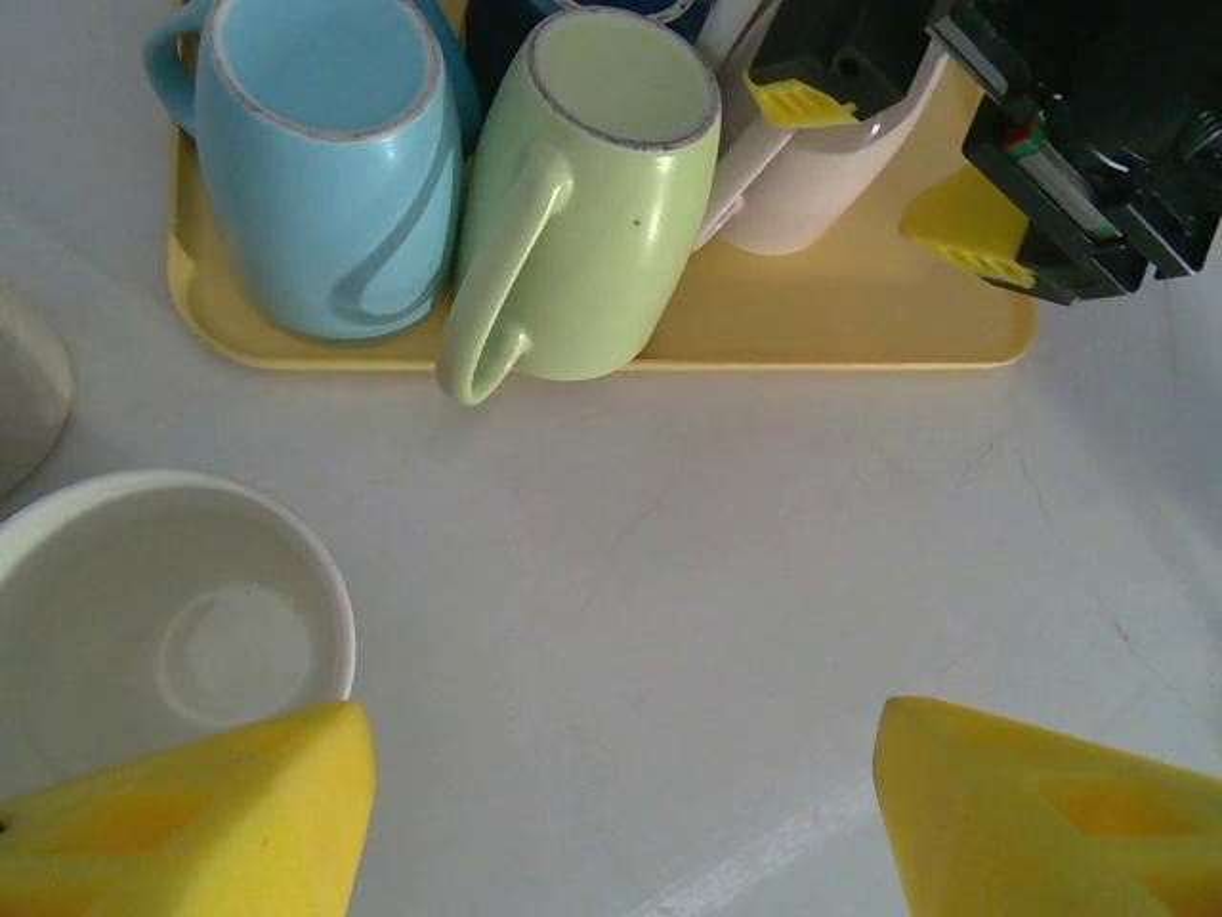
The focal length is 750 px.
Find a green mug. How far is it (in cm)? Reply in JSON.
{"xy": [596, 157], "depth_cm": 20.1}
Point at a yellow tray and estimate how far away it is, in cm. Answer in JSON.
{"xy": [863, 300], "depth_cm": 35.2}
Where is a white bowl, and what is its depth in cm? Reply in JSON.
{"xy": [176, 610], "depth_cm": 24.6}
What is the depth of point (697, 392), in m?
0.319
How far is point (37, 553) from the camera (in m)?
0.163
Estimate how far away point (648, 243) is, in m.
0.228
